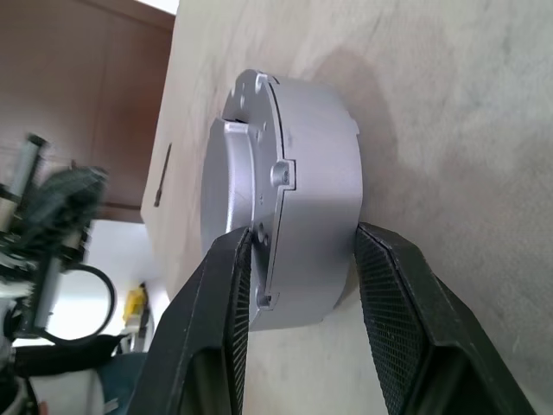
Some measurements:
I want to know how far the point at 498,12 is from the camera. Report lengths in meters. The point at 498,12 sits about 0.084 m away.
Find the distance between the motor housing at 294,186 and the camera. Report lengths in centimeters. Its depth is about 8.6 cm.
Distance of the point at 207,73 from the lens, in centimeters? Maybe 33.5 cm.
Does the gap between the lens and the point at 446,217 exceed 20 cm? Nope
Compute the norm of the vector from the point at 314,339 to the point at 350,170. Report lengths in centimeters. Roughly 7.1 cm in a straight line.
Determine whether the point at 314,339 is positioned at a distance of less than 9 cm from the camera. Nope
